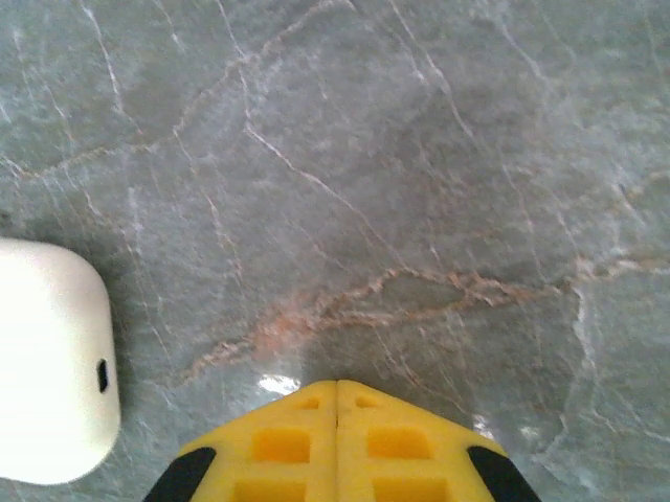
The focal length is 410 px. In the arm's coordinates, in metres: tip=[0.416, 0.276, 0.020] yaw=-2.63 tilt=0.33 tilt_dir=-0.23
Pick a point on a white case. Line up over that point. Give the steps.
White case: pixel (47, 371)
Spot straight below the gripper: (341, 400)
Error right in the picture ≈ -0.061 m
Error up in the picture ≈ 0.010 m
Picture right, in the arm's axes = (cos(yaw), sin(yaw)) = (cos(-2.63), sin(-2.63)) = (-0.872, -0.490)
Picture up, in the arm's axes = (-sin(yaw), cos(yaw)) = (0.490, -0.872)
Move = error right × picture right + error up × picture up = -0.061 × (-0.872, -0.490) + 0.010 × (0.490, -0.872) = (0.058, 0.021) m
Target = tip + move = (0.416, 0.276) + (0.058, 0.021) = (0.474, 0.297) m
Length of the move = √(0.058² + 0.021²) = 0.062 m
Lined up before moving (within 0.02 m)? 0.062 ≥ 0.02, so no
